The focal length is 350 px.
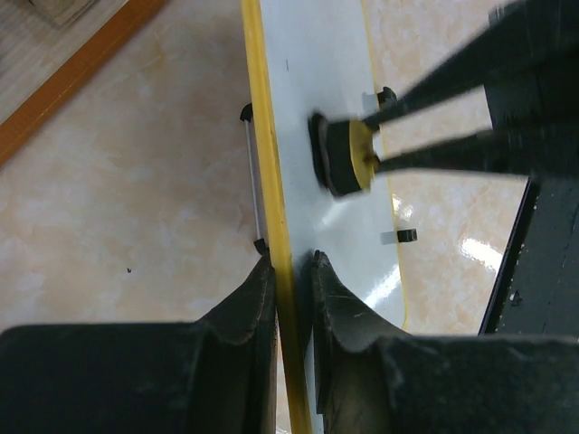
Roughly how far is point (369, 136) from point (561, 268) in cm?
41.9

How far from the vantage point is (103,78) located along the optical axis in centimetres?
33.3

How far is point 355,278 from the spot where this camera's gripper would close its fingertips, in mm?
75

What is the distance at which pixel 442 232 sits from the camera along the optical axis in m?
0.41

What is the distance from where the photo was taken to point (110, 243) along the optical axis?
32.3cm

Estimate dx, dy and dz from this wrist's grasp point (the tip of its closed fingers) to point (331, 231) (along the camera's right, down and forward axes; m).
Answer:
(0.018, -0.012, 0.029)

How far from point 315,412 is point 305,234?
6.3cm

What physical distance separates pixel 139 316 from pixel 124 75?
229mm

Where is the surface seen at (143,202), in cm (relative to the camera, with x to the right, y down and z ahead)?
(-14.2, -1.5, 33.3)

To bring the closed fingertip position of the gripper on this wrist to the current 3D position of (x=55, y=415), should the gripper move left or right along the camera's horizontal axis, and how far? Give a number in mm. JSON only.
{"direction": "left", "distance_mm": 22}

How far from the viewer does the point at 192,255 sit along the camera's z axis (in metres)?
0.34

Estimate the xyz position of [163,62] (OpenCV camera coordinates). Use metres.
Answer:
(-0.130, -0.153, 0.348)

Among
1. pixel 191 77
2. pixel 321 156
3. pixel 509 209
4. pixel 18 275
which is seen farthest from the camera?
pixel 509 209

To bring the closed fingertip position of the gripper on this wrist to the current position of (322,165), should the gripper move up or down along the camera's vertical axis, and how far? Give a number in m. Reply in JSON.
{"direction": "up", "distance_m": 0.044}

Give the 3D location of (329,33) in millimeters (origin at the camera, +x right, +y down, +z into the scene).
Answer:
(23, -121, 230)

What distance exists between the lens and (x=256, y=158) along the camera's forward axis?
36.3 cm

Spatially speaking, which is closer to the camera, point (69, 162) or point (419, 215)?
point (69, 162)

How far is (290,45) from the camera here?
15.7 cm

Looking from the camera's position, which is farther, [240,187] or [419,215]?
[419,215]

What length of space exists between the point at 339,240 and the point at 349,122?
0.06m

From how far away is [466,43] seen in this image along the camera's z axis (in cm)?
13.1

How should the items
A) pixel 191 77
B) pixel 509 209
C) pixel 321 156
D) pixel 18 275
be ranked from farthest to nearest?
pixel 509 209 > pixel 191 77 > pixel 18 275 > pixel 321 156

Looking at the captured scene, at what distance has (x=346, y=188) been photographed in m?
0.16

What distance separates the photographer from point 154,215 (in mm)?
334

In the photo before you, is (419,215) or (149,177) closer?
(149,177)
